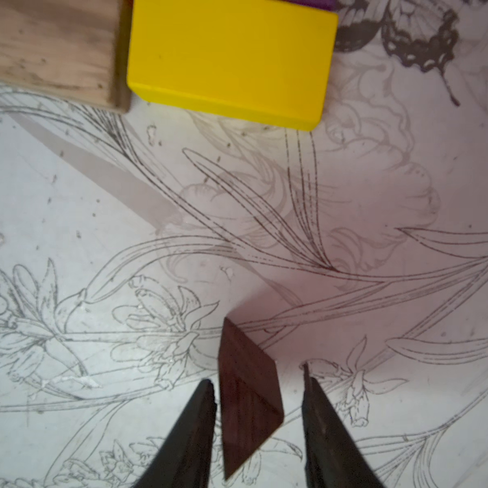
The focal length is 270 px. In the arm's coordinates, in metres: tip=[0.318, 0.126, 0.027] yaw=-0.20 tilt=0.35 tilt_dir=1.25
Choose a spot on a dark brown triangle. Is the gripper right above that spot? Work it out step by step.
Dark brown triangle: at (252, 405)
Going straight down, the gripper lands at: (259, 396)
Offset right in the picture ≈ -0.003 m
Offset up in the picture ≈ 0.003 m
Picture right, in the arm's axes = (cos(yaw), sin(yaw)) = (cos(-0.20), sin(-0.20)) = (0.980, -0.199)
Picture up, in the arm's axes = (-sin(yaw), cos(yaw)) = (0.199, 0.980)
Move = offset right × picture right + offset up × picture up = -0.003 × (0.980, -0.199) + 0.003 × (0.199, 0.980) = (-0.002, 0.004) m
Target = tip + move = (0.318, 0.126) + (-0.002, 0.004) = (0.316, 0.130) m
Distance to move = √((-0.002)² + 0.004²) = 0.004 m
Lined up (within 0.02 m)? 0.004 < 0.02, so yes
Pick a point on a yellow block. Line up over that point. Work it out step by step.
Yellow block: at (233, 58)
Going straight down, the gripper lands at: (259, 396)
Offset right in the picture ≈ -0.009 m
Offset up in the picture ≈ 0.102 m
Picture right, in the arm's axes = (cos(yaw), sin(yaw)) = (cos(-0.20), sin(-0.20)) = (0.980, -0.199)
Picture up, in the arm's axes = (-sin(yaw), cos(yaw)) = (0.199, 0.980)
Move = offset right × picture right + offset up × picture up = -0.009 × (0.980, -0.199) + 0.102 × (0.199, 0.980) = (0.011, 0.102) m
Target = tip + move = (0.318, 0.126) + (0.011, 0.102) = (0.329, 0.228) m
Distance to move = √(0.011² + 0.102²) = 0.103 m
Lined up before moving (within 0.02 m)? 0.103 ≥ 0.02, so no
